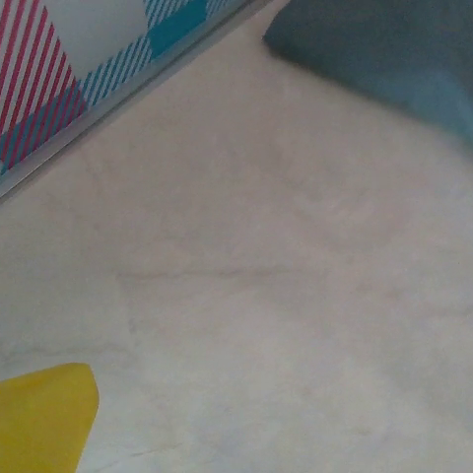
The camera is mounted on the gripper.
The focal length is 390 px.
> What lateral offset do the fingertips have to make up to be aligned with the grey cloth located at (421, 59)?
I'd say 109 mm to the right.
